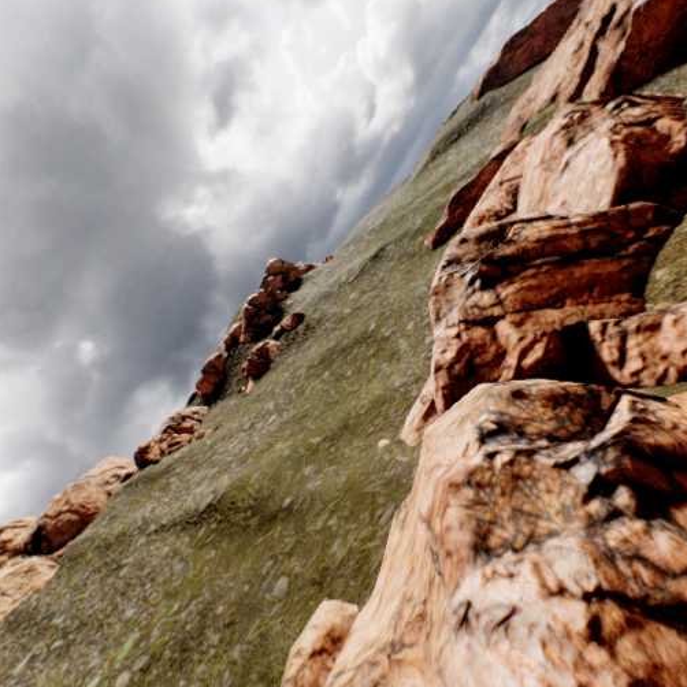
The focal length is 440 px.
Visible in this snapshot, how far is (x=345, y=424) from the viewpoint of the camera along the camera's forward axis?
34977 mm

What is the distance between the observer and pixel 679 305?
18004mm

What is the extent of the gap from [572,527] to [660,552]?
74.0 inches

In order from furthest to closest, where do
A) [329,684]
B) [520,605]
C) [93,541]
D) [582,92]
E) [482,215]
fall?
1. [93,541]
2. [582,92]
3. [482,215]
4. [329,684]
5. [520,605]

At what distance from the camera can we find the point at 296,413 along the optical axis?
45032 mm

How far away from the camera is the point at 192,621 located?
29.5m

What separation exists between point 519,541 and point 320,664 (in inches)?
470

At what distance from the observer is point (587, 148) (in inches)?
1109

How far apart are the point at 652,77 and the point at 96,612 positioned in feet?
222

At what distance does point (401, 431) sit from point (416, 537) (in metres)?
12.9

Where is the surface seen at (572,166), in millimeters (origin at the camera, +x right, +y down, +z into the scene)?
(16234, -12549, 29785)

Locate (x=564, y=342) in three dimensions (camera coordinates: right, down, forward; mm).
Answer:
(10662, -54, 20445)

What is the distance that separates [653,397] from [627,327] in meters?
4.18

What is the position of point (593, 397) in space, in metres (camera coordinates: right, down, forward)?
(9.05, 1.94, 15.33)

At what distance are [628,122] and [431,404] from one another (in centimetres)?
2292

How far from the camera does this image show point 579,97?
47207mm

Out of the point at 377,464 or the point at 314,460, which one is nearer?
the point at 377,464

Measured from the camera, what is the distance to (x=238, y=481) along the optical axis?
38.2 m

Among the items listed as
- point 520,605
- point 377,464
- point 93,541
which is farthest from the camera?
point 93,541

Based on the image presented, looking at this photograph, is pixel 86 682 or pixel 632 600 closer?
pixel 632 600

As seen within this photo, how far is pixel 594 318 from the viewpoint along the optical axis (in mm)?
20834

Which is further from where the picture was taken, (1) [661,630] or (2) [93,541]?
(2) [93,541]

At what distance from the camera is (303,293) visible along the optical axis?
74.9m
